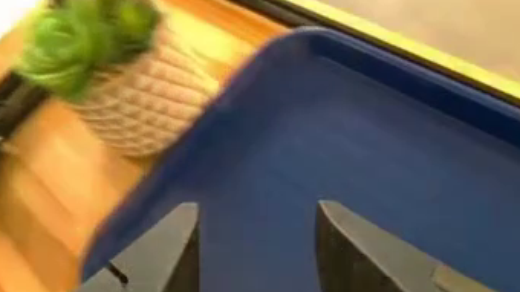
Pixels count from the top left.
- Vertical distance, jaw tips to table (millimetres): 324
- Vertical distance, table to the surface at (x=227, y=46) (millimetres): 0
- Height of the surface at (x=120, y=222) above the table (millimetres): 21
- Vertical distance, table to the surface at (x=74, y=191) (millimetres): 0
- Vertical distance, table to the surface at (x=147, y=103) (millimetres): 87
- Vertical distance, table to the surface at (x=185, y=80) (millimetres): 66
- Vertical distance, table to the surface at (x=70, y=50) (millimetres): 154
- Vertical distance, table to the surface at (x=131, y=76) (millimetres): 122
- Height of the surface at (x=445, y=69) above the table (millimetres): 23
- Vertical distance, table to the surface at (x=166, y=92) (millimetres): 81
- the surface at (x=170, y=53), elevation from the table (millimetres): 105
